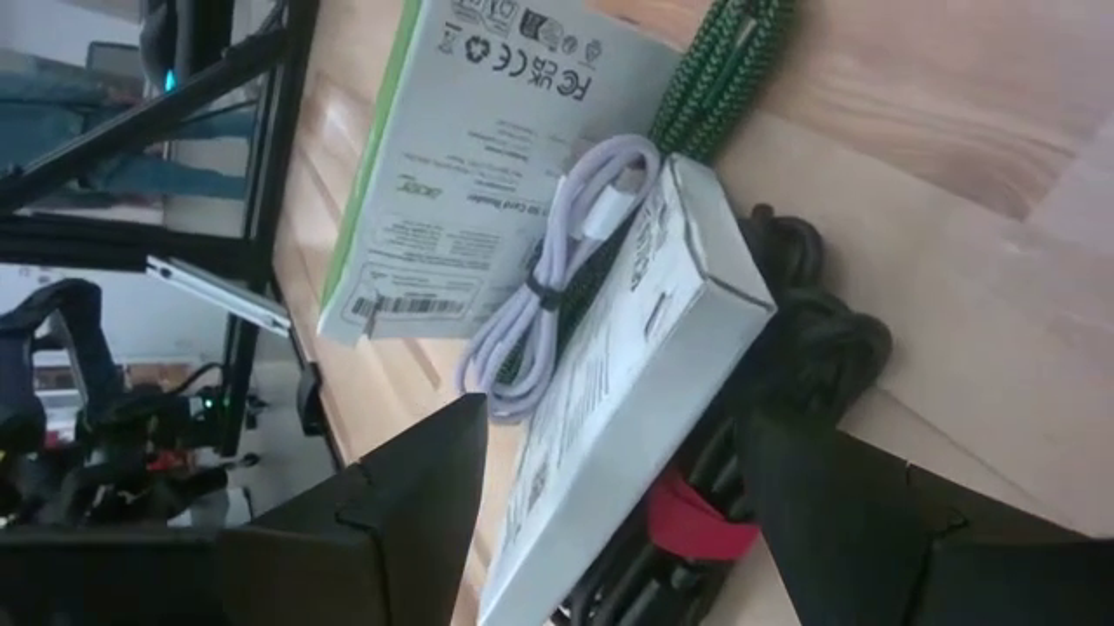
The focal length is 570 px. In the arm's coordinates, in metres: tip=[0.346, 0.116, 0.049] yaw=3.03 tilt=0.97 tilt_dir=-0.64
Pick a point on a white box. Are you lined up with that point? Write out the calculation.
White box: pixel (636, 357)
Going straight down, the gripper lands at: (614, 413)
Error right in the image ≈ 0.003 m
Error up in the image ≈ 0.010 m
Image right, in the arm's axes = (cos(yaw), sin(yaw)) = (cos(3.03), sin(3.03)) = (-0.994, 0.111)
Image up, in the arm's axes = (-sin(yaw), cos(yaw)) = (-0.111, -0.994)
Move = error right × image right + error up × image up = 0.003 × (-0.994, 0.111) + 0.010 × (-0.111, -0.994) = (-0.004, -0.010) m
Target = tip + move = (0.346, 0.116) + (-0.004, -0.010) = (0.342, 0.106) m
Distance to move = √((-0.004)² + (-0.010)²) = 0.011 m
Lined up (within 0.02 m)? 0.011 < 0.02, so yes
